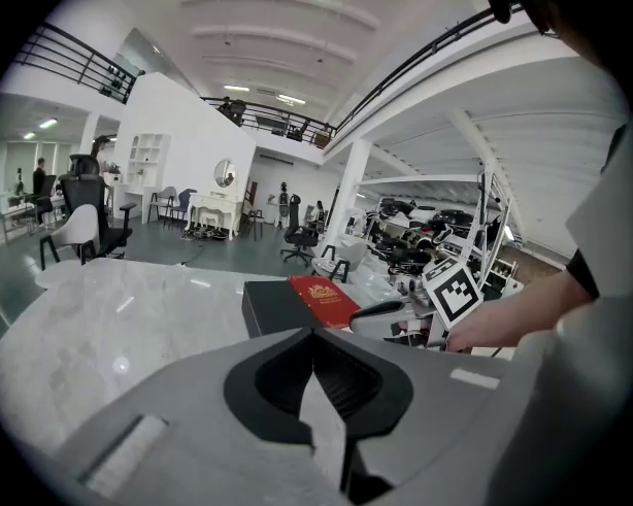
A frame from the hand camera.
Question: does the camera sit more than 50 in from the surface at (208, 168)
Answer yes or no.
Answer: Yes.

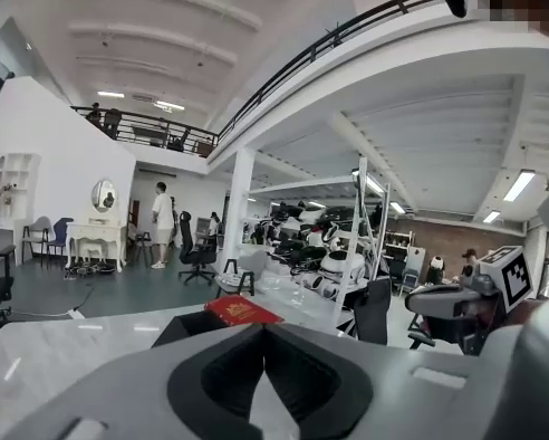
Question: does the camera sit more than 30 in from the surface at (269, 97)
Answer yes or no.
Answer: Yes.

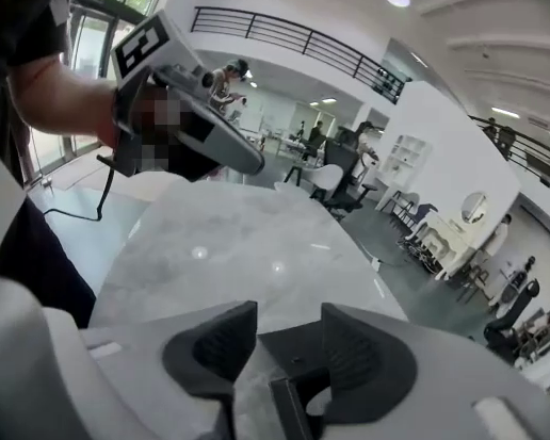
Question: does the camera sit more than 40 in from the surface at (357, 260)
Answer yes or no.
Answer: No.

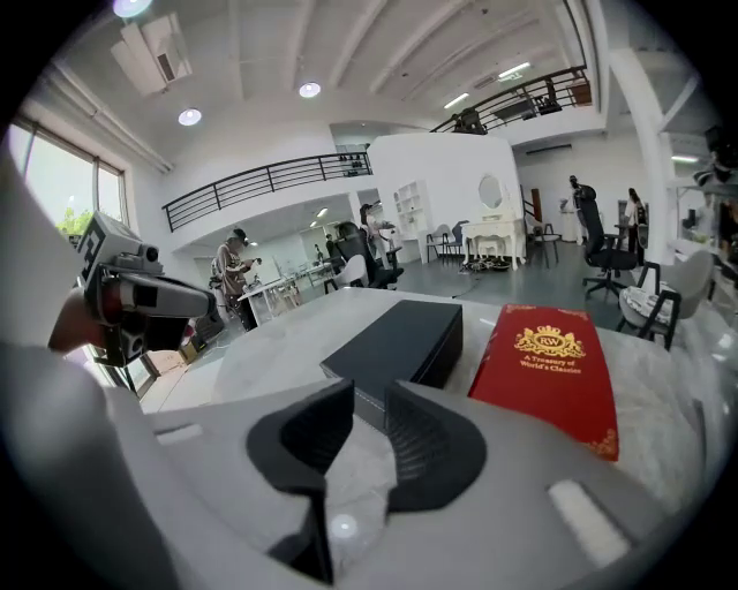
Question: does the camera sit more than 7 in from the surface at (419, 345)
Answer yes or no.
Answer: Yes.

